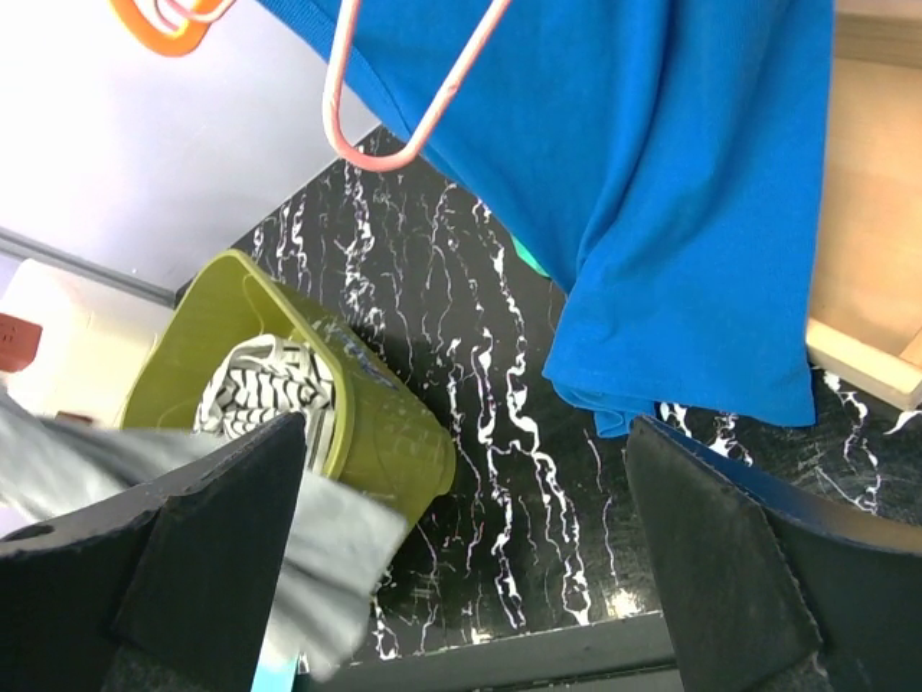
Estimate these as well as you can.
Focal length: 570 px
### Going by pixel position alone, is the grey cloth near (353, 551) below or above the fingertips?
below

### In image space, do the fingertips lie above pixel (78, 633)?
yes

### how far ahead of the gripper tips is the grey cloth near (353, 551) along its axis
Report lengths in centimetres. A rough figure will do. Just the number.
8

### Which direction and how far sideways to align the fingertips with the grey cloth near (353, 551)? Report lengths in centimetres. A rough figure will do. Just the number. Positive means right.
-8

